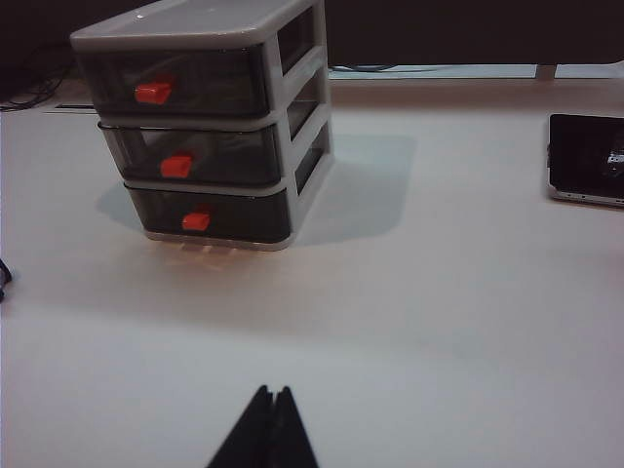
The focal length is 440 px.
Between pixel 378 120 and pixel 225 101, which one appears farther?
pixel 378 120

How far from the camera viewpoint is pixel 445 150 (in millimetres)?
460

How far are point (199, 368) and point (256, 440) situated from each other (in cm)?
19.4

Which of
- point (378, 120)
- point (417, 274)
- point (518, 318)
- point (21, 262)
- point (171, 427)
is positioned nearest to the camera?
point (171, 427)

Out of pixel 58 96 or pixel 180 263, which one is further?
pixel 58 96

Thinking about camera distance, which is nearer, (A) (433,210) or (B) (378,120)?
(A) (433,210)

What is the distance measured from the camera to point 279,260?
33.6 centimetres

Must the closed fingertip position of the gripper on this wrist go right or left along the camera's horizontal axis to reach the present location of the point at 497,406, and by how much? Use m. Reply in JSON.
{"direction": "right", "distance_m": 0.101}

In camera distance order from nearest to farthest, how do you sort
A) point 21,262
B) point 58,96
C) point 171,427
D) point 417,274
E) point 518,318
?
point 171,427
point 518,318
point 417,274
point 21,262
point 58,96

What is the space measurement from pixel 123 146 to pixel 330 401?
0.225 m

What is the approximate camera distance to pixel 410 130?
508 mm

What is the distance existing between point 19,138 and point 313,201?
44.0 cm

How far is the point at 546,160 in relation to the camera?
42.5 cm

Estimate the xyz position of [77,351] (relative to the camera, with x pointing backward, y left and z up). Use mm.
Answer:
(-280, 151, -75)

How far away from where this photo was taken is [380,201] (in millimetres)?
392

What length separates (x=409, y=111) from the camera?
55.1 centimetres

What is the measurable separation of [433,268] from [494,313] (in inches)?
2.11

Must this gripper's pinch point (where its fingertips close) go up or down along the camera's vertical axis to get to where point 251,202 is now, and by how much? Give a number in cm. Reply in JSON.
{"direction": "up", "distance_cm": 5.9}

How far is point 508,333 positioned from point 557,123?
30.2 centimetres

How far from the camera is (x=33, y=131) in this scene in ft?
1.980

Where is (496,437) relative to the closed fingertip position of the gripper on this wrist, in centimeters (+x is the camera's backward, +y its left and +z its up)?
(-11.8, -9.5, -6.1)

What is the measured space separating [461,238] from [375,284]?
8.3cm

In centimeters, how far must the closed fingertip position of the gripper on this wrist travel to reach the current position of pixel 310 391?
15.5

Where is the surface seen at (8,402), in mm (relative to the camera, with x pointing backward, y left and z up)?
(-253, 177, -97)

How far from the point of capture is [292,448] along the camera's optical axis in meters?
0.078

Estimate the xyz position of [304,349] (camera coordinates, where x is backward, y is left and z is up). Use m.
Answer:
(-0.266, 0.008, -0.070)

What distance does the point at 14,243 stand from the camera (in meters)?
0.386
